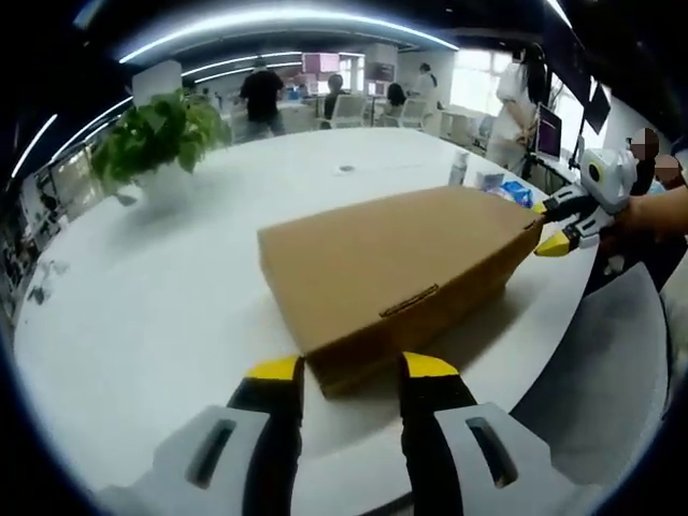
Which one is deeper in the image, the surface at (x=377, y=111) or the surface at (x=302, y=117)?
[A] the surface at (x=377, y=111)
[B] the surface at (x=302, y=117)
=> A
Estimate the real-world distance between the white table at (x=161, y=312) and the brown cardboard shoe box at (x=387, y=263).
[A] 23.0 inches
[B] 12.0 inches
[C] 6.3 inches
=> B
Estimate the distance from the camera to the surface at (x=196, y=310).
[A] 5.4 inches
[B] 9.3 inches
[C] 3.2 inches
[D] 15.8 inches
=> B
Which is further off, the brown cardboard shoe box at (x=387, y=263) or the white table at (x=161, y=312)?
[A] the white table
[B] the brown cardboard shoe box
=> A
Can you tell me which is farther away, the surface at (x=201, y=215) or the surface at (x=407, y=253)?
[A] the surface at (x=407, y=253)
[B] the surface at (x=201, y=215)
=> B
